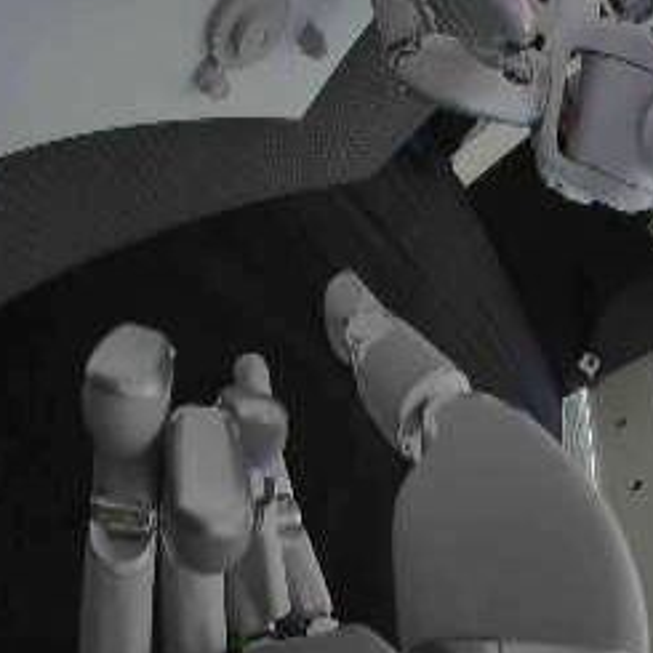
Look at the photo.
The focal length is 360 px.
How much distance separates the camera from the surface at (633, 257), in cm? About 206.9cm
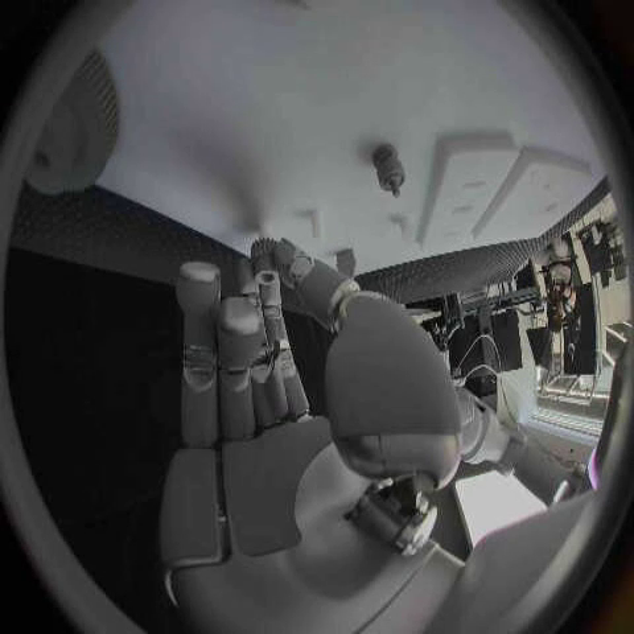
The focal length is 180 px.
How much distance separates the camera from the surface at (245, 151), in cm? About 6.6cm
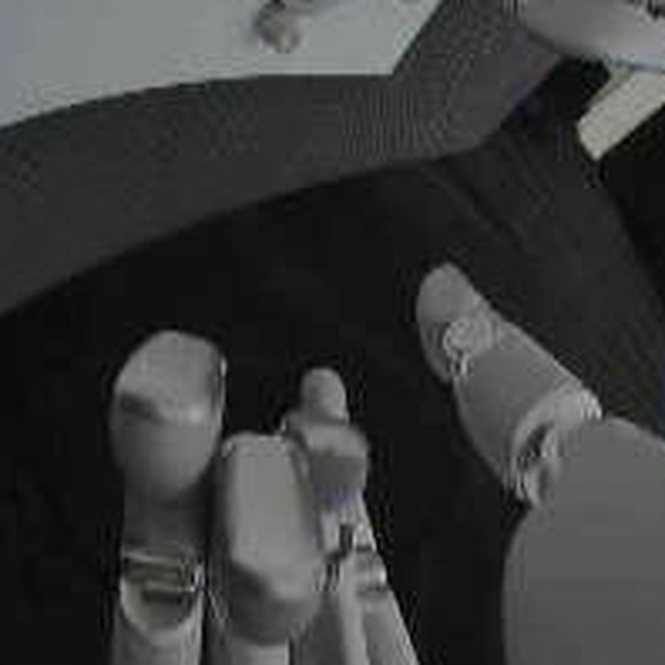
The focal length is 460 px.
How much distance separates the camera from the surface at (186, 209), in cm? About 35.5cm
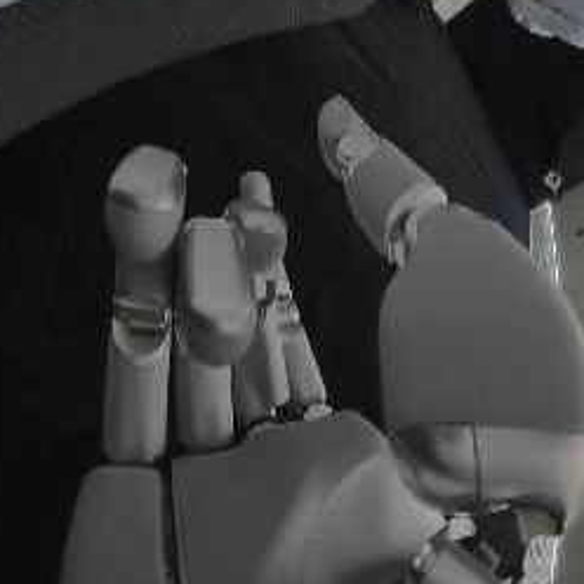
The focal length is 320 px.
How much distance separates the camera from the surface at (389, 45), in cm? About 131.7cm
